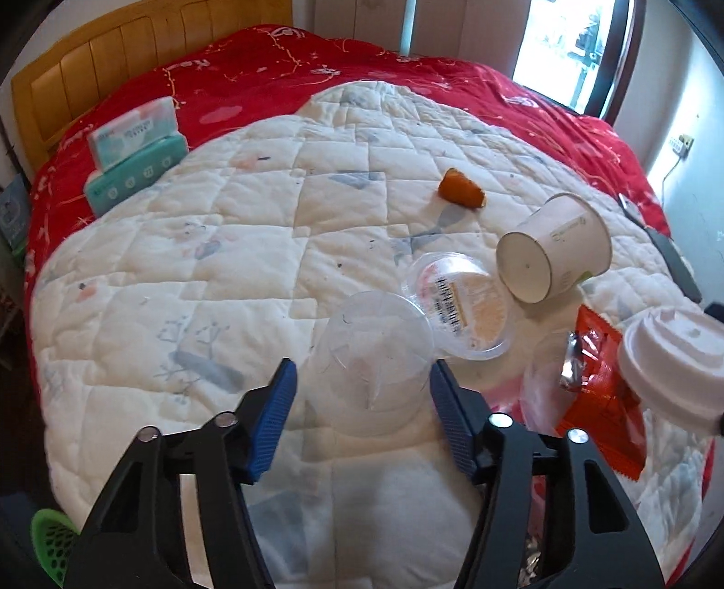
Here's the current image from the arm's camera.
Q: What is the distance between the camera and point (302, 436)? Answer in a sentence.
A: Point (302, 436) sits about 12.0 cm away.
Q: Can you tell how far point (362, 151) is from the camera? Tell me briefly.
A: Around 28.9 cm.
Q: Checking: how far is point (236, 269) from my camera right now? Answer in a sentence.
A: Point (236, 269) sits about 17.7 cm away.
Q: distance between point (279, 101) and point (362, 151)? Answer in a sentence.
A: My estimate is 30.3 cm.
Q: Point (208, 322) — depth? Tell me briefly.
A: Around 14.7 cm.
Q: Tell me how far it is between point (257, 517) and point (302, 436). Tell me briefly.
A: Roughly 4.7 cm.
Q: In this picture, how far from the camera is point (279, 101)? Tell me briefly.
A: 43.5 cm.
